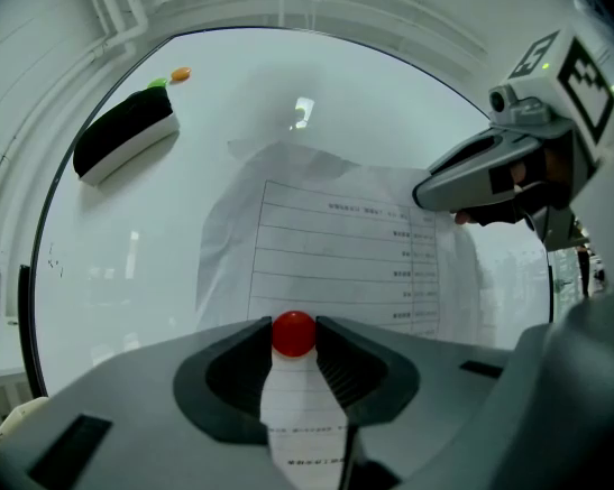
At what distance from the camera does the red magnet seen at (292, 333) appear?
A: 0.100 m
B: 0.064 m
A
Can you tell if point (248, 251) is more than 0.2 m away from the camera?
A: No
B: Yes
A
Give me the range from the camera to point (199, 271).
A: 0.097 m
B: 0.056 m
A
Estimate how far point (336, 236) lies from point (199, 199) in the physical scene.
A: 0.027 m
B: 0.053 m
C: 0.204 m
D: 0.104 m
D
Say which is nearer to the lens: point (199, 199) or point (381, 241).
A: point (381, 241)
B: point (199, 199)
B
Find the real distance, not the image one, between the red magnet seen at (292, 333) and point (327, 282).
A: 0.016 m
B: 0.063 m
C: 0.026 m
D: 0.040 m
D
